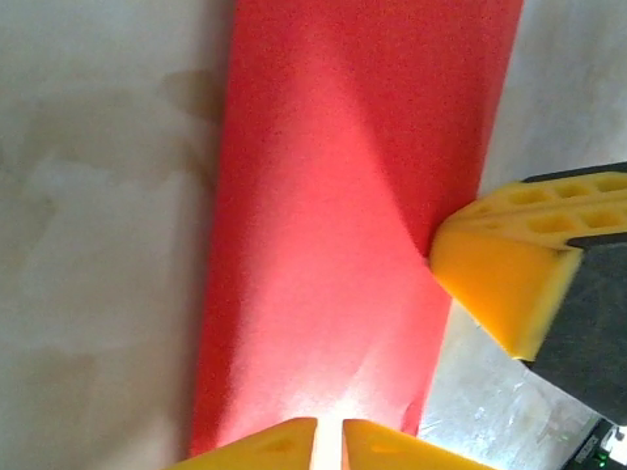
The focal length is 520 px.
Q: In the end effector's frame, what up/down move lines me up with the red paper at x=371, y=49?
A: Shift 6.4 cm up.
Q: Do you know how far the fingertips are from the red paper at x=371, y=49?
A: Close to 7.8 cm.
